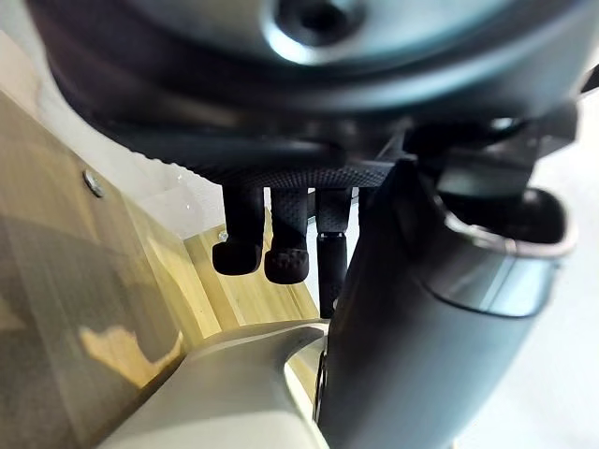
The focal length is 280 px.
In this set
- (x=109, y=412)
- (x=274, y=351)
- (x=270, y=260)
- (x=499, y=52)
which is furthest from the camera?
(x=270, y=260)

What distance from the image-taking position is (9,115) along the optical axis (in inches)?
3.16

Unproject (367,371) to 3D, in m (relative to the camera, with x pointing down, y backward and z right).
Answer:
(0.027, -0.057, 0.012)

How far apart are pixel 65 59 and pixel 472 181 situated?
0.232 ft

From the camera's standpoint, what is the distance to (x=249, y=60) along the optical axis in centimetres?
4.3

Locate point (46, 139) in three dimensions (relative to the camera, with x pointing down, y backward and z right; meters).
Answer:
(-0.034, -0.093, -0.089)

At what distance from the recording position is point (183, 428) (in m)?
0.062

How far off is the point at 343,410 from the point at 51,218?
0.092 metres

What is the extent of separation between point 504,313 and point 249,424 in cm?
5.6

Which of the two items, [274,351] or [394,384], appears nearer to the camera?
[394,384]

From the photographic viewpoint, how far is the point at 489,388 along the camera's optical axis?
0.054 m

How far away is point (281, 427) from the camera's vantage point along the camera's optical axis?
6.0 centimetres

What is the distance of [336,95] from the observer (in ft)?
0.149

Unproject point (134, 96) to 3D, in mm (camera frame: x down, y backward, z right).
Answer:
(-25, -48, -30)

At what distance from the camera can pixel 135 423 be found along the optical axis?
2.59 inches

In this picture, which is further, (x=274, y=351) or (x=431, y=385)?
(x=274, y=351)

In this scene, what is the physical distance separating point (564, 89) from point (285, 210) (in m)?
0.093

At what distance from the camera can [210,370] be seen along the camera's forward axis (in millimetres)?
83

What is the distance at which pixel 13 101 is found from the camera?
3.41 inches

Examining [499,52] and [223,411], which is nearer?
[499,52]

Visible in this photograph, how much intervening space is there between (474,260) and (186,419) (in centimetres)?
7.0

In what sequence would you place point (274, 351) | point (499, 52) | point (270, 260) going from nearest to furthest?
point (499, 52) < point (274, 351) < point (270, 260)

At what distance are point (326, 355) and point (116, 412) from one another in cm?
5.3
